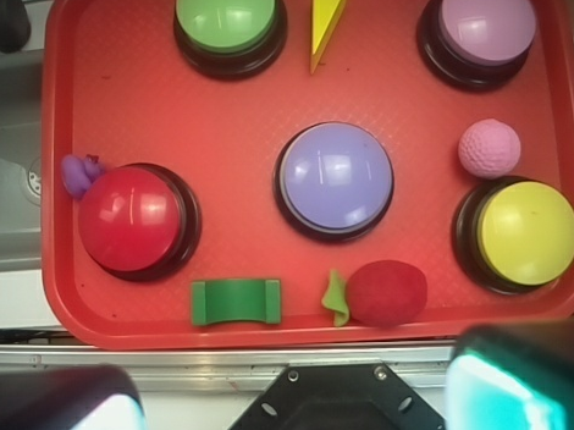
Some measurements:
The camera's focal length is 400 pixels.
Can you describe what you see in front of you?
I see a red tray holding several colorful dome-shaped push buttons along with a few small objects, including a pink ball, a green block with a curved cutout and a red plush item with a green leafy end.
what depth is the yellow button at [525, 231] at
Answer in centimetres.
28.7
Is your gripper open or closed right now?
The gripper is open, with its two fingers spread wide apart.
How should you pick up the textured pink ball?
Grip its sides gently so it doesn't roll.
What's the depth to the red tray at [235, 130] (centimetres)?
34.5
